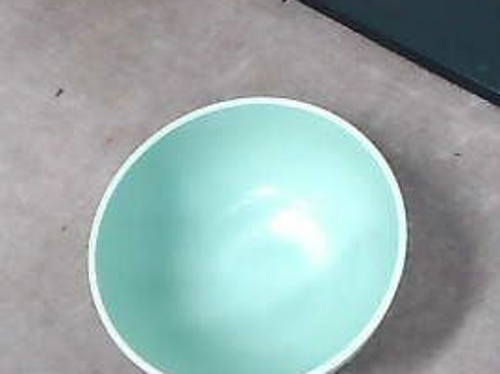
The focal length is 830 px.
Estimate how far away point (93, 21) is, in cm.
44.1
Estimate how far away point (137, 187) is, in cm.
35.2
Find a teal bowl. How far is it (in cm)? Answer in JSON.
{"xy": [247, 241], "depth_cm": 36.5}
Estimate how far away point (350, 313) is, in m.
0.325
